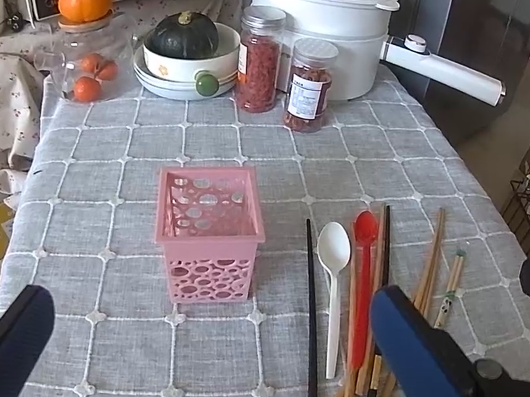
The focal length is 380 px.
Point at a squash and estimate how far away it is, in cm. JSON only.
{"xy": [183, 54], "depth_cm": 52.2}
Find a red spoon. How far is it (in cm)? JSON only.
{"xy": [361, 281], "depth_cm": 32.6}
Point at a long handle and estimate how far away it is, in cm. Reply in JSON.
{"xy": [446, 75], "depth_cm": 47.3}
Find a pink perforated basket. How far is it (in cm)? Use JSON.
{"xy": [209, 241], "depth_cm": 26.1}
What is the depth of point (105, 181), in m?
0.436
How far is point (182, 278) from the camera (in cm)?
29.7
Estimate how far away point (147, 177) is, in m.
0.443
